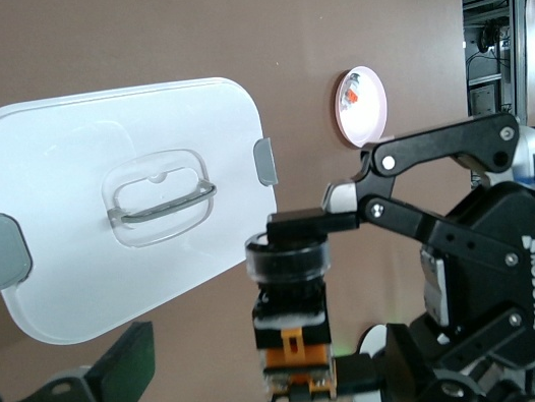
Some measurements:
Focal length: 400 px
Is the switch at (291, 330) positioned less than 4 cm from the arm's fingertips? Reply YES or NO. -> YES.
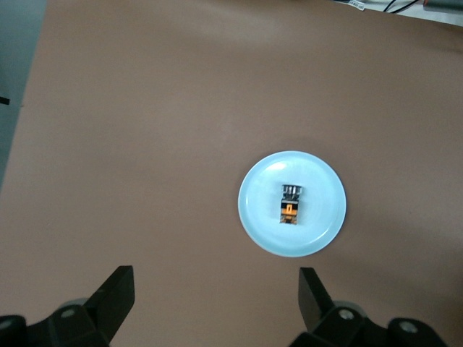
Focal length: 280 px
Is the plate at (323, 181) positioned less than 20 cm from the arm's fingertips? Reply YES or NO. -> NO.
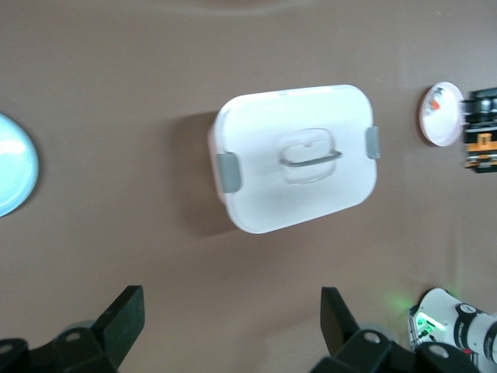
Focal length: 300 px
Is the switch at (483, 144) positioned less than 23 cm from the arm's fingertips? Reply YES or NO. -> NO.
